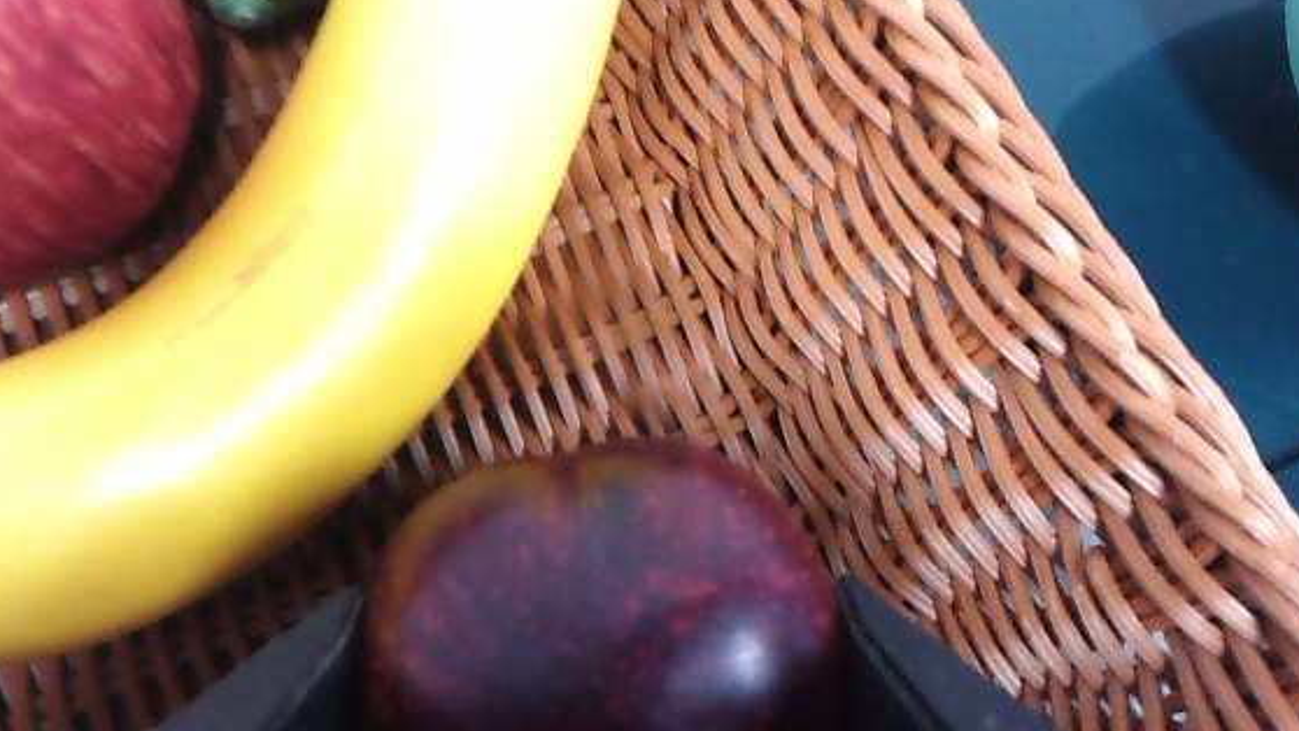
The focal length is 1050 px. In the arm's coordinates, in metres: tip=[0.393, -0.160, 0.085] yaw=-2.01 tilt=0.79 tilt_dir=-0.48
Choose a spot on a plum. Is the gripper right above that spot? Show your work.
Plum: at (604, 685)
Spot straight below the gripper: (612, 613)
Offset right in the picture ≈ -0.001 m
Offset up in the picture ≈ -0.012 m
Picture right, in the arm's axes = (cos(yaw), sin(yaw)) = (cos(-2.01), sin(-2.01)) = (-0.425, -0.905)
Picture up, in the arm's axes = (-sin(yaw), cos(yaw)) = (0.905, -0.425)
Move = offset right × picture right + offset up × picture up = -0.001 × (-0.425, -0.905) + (-0.012) × (0.905, -0.425) = (-0.010, 0.006) m
New position = tip + move = (0.393, -0.160) + (-0.010, 0.006) = (0.383, -0.154) m
Distance to move = √((-0.010)² + 0.006²) = 0.012 m
Lined up (within 0.02 m)? 0.012 < 0.02, so yes
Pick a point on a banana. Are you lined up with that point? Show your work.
Banana: at (264, 289)
Spot straight below the gripper: (612, 613)
Offset right in the picture ≈ -0.044 m
Offset up in the picture ≈ 0.041 m
Picture right, in the arm's axes = (cos(yaw), sin(yaw)) = (cos(-2.01), sin(-2.01)) = (-0.425, -0.905)
Picture up, in the arm's axes = (-sin(yaw), cos(yaw)) = (0.905, -0.425)
Move = offset right × picture right + offset up × picture up = -0.044 × (-0.425, -0.905) + 0.041 × (0.905, -0.425) = (0.056, 0.022) m
New position = tip + move = (0.393, -0.160) + (0.056, 0.022) = (0.449, -0.138) m
Distance to move = √(0.056² + 0.022²) = 0.060 m
Lined up (within 0.02 m)? 0.060 ≥ 0.02, so no
